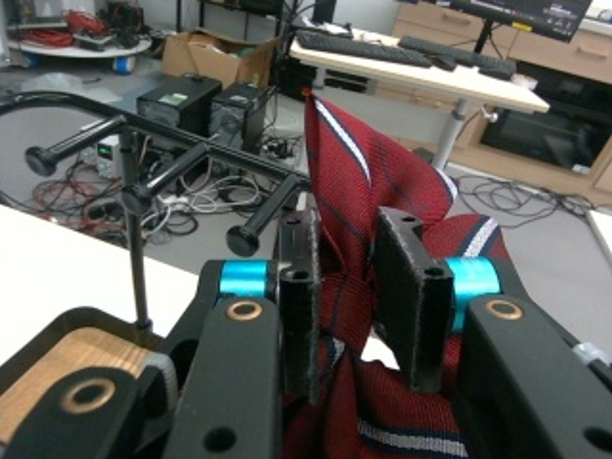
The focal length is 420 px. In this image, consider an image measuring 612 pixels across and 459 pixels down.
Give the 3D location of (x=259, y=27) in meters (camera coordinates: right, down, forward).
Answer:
(-0.311, -1.340, 2.747)

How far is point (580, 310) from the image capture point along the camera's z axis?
1.51 m

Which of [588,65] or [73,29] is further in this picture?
[73,29]

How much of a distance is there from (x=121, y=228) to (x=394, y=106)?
1152 mm

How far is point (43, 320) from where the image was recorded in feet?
1.04

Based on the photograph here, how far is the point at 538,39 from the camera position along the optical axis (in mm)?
1974

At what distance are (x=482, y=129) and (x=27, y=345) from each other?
239.1 cm

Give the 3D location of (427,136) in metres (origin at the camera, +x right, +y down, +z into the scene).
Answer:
(0.523, -0.400, 1.792)

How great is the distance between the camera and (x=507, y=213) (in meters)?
2.01

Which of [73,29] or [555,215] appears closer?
[555,215]

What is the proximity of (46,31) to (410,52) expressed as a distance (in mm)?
2047

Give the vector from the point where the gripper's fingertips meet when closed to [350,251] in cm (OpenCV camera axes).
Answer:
(0.4, 0.0, 0.3)

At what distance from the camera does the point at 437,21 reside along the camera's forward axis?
2.05 m

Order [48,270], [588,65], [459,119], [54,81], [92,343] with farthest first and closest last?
1. [54,81]
2. [588,65]
3. [459,119]
4. [48,270]
5. [92,343]

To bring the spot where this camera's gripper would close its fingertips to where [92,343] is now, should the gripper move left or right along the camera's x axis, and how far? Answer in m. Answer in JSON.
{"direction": "left", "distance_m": 0.161}

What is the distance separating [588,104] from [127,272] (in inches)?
94.77

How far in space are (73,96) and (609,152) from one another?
254.6 centimetres

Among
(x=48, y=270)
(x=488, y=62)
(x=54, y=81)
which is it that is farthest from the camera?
(x=54, y=81)

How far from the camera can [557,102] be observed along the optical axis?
82.68 inches

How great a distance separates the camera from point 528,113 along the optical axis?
2182 millimetres

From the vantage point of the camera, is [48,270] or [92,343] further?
[48,270]

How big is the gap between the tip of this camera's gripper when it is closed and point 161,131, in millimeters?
124

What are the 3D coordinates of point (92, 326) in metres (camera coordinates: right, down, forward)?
(-0.157, 0.071, 0.303)

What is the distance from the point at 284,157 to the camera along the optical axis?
198.3 centimetres

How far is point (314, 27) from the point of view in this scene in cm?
143.0

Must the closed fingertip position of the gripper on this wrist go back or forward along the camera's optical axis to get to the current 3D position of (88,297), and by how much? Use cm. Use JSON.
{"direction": "forward", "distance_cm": 22.9}

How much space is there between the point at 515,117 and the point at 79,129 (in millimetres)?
2190
